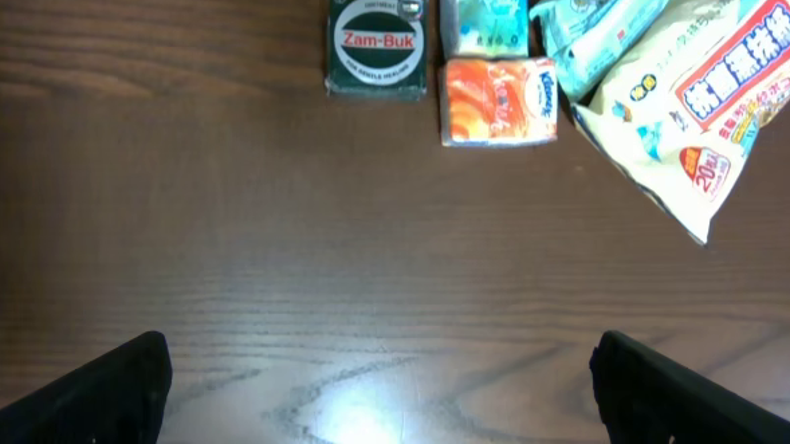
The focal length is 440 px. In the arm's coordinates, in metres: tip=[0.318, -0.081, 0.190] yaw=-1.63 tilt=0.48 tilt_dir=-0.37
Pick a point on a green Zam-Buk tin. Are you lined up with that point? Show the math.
Green Zam-Buk tin: pixel (377, 20)
Where the gripper would land: (331, 252)
Error right in the image ≈ 0.025 m
Error up in the image ≈ 0.147 m
Image right, in the arm's axes = (cos(yaw), sin(yaw)) = (cos(-1.63), sin(-1.63)) = (-0.059, -0.998)
Image up, in the arm's axes = (-sin(yaw), cos(yaw)) = (0.998, -0.059)
Move = error right × image right + error up × image up = 0.025 × (-0.059, -0.998) + 0.147 × (0.998, -0.059) = (0.145, -0.034) m
Goal = tip + move = (0.318, -0.081) + (0.145, -0.034) = (0.463, -0.115) m
Distance to move = √(0.145² + (-0.034)²) = 0.149 m
Lined up (within 0.02 m)? 0.149 ≥ 0.02, so no
